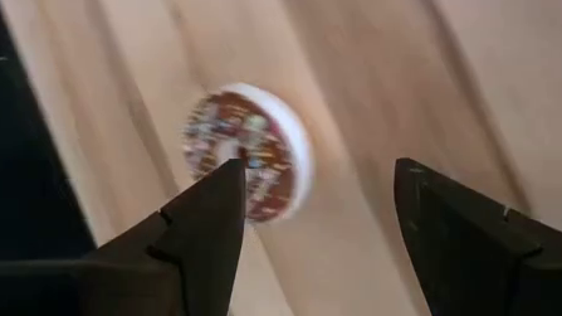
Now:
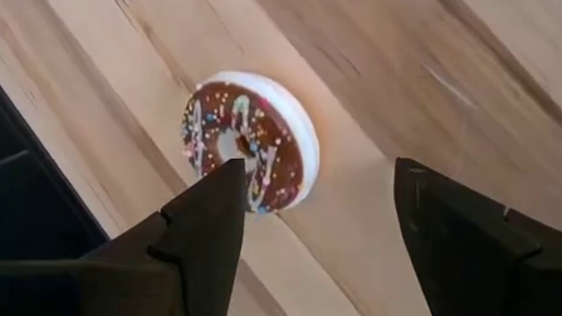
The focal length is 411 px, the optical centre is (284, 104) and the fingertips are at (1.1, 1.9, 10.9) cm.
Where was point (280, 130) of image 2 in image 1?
[284, 157]
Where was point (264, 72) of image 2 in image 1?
[280, 93]
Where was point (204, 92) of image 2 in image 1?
[220, 99]
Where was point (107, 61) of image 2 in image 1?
[126, 28]
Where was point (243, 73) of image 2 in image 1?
[260, 90]
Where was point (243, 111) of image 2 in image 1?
[254, 129]
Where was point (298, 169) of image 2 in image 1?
[289, 192]
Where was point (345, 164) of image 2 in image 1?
[327, 192]
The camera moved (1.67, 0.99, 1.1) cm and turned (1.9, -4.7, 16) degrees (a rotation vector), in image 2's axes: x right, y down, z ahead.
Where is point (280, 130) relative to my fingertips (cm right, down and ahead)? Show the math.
Match in image 1: (284, 157)
Lens distortion: small
Corrected for the turn = (284, 157) rotated by (-1.9, 4.7, -16) degrees = (334, 164)
Disparity in x = 334 − 280 = 54 px
Pixels from centre = 334 − 284 = 50 px
Depth = (focal length × move right − pixels from centre × move ahead) / disparity = (411 × 1.67 − 50 × 1.1) / 54 = (686.37 − 55) / 54 = 631.37 / 54 = 11.7 cm
Right of the camera = (x − centre x) × depth / focal length = (280 − 284) × 11.7 / 411 = -0.1 cm
Down from the camera = (y − centre y) × depth / focal length = (130 − 104) × 11.7 / 411 = 0.7 cm
From the fingertips = (right, down, depth) − fingertips = (-0.1, 0.7, 11.7) − (1.1, 1.9, 10.9) = (-1.2, -1.2, 0.8) cm
If I closed now, would that point be between the fingertips? maybe
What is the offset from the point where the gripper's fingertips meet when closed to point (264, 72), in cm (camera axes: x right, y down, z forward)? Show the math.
Match in image 1: (280, 93)
Lens distortion: small
Corrected for the turn = (280, 93) rotated by (-1.9, 4.7, -16) degrees = (312, 103)
Disparity in x = 312 − 264 = 48 px
Pixels from centre = 312 − 284 = 28 px
Depth = (focal length × move right − pixels from centre × move ahead) / disparity = (411 × 1.67 − 28 × 1.1) / 48 = (686.37 − 30.8) / 48 = 655.57 / 48 = 13.7 cm
Right of the camera = (x − centre x) × depth / focal length = (264 − 284) × 13.7 / 411 = -0.7 cm
Down from the camera = (y − centre y) × depth / focal length = (72 − 104) × 13.7 / 411 = -1.1 cm
From the fingertips = (right, down, depth) − fingertips = (-0.7, -1.1, 13.7) − (1.1, 1.9, 10.9) = (-1.8, -3.0, 2.8) cm
If I closed now, would that point be between the fingertips? no
